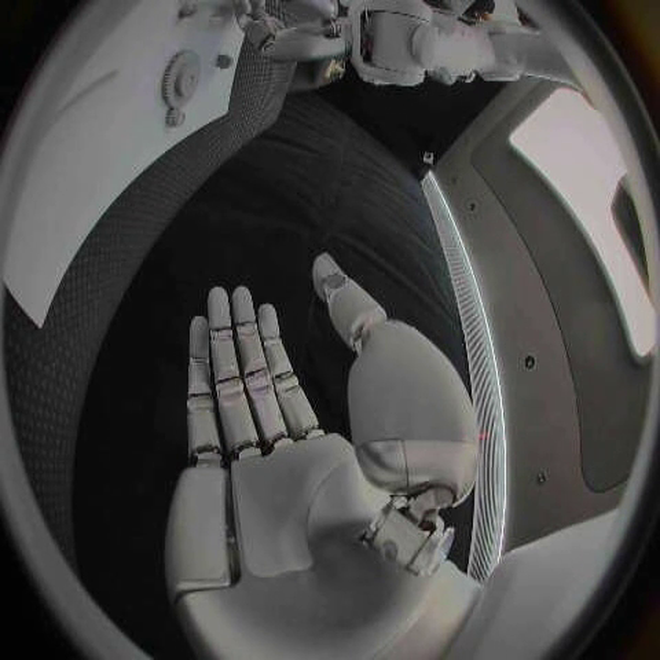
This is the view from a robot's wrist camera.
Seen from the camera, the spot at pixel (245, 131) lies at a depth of 35.3 centimeters.
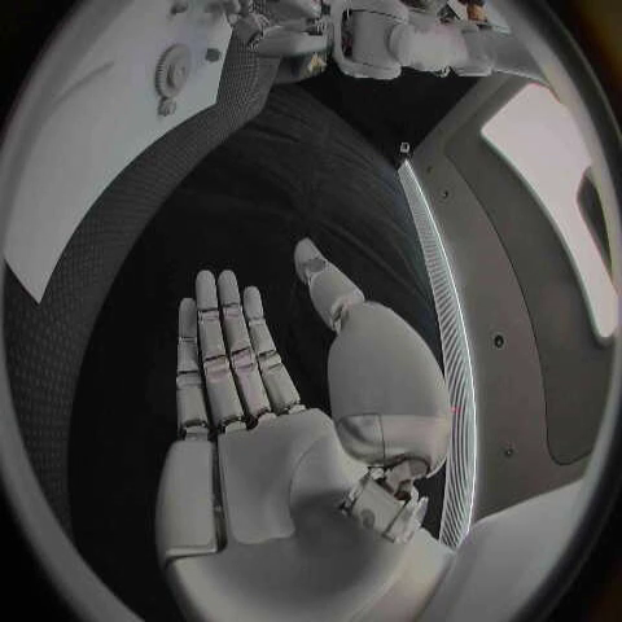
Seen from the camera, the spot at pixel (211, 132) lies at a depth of 28.9 centimeters.
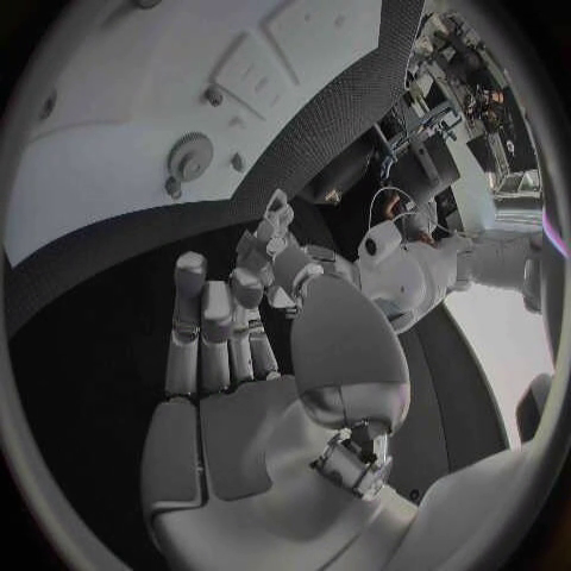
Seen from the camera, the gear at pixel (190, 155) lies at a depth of 14.8 centimeters.
